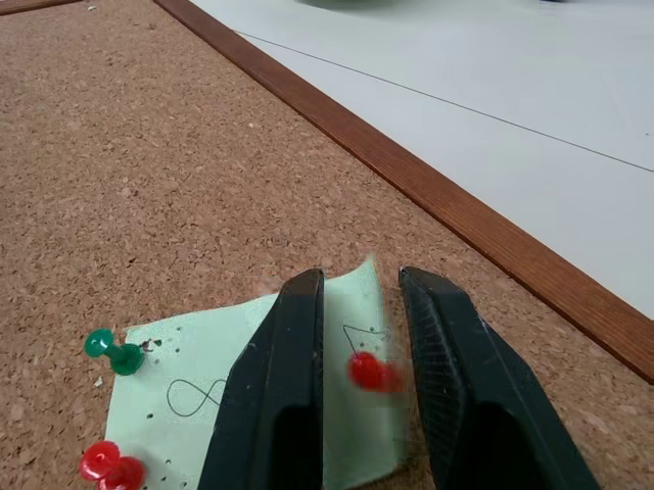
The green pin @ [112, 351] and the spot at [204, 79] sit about 0.14 m from each other.
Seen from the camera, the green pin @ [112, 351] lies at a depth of 0.09 m.
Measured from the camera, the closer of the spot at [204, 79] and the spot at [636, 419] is the spot at [636, 419].
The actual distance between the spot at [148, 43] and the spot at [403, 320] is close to 0.20 m.
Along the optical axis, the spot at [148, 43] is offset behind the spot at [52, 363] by 0.12 m.
